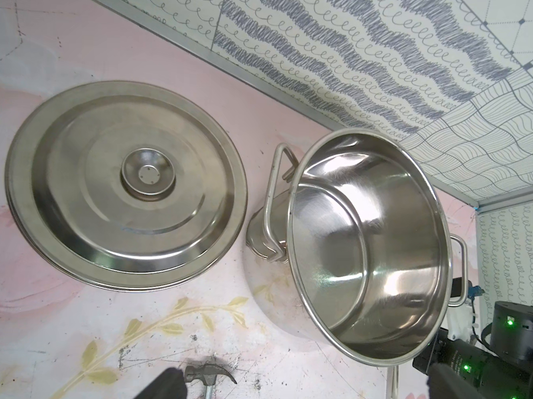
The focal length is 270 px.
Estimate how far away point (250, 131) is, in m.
0.448
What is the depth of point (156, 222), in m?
0.340
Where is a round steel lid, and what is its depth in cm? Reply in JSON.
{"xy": [126, 185], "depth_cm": 32.6}
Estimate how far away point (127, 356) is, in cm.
31.3
